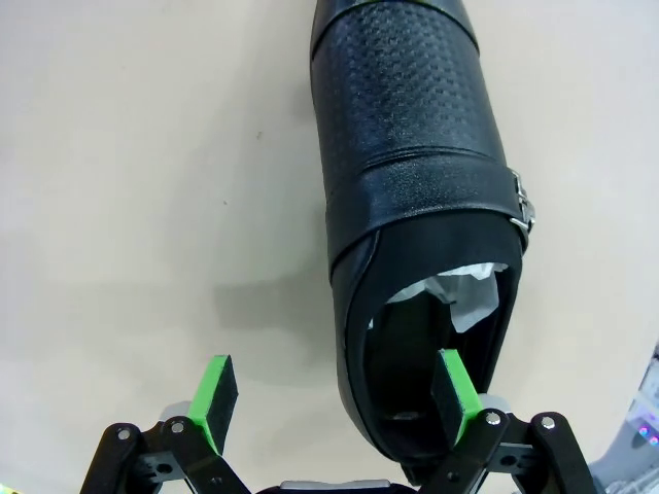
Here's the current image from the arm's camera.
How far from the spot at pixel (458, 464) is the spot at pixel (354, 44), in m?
0.149 meters
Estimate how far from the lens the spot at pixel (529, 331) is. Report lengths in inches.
9.5 inches
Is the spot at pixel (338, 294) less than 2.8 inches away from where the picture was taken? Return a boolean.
False
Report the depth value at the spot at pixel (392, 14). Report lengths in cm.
13.2 centimeters
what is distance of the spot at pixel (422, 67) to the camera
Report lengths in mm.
129 millimeters
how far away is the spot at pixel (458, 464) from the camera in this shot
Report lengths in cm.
7.4 centimeters
